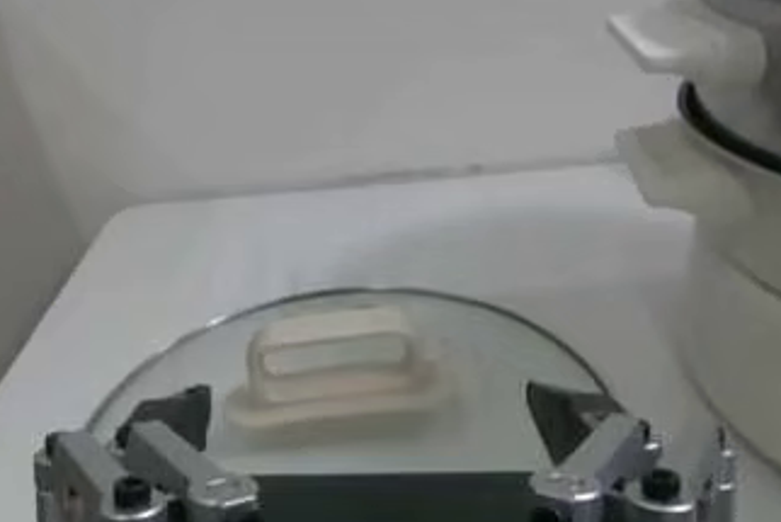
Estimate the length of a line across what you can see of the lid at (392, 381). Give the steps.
Actual size ~ 27.1 cm
Edge pixels: (127, 381), (600, 381)
Size in pixels = 600 - 127 = 473 px
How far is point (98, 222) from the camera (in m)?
0.760
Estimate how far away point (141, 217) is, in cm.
70.8
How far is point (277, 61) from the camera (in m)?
0.691
